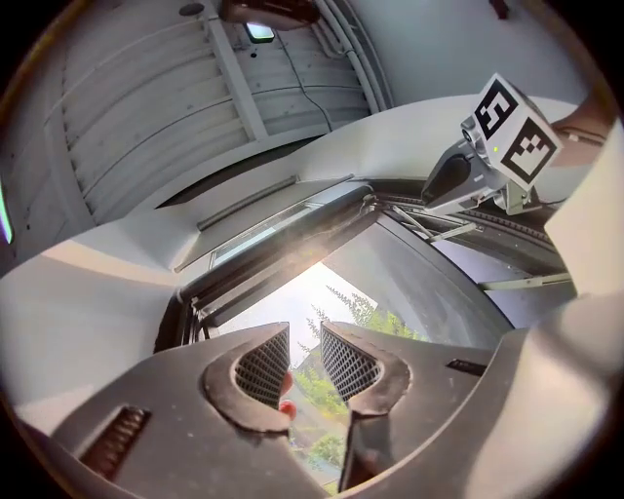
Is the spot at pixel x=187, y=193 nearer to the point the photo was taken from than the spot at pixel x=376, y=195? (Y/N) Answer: N
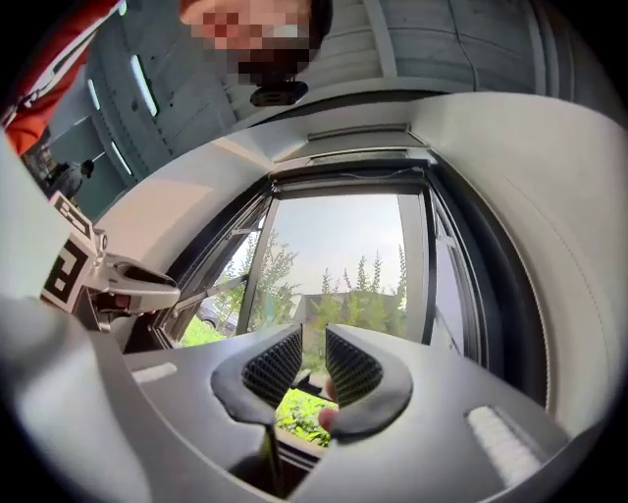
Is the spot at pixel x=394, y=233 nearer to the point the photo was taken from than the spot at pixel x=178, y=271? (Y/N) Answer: N
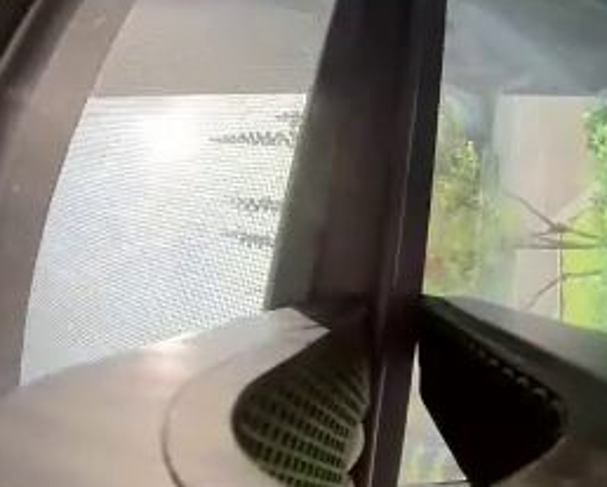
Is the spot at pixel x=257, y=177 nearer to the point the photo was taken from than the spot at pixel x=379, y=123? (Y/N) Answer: N
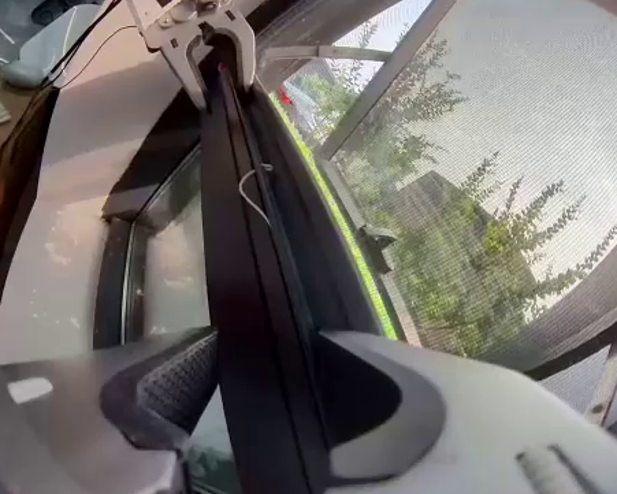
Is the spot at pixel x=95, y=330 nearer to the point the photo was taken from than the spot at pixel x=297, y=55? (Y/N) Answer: N
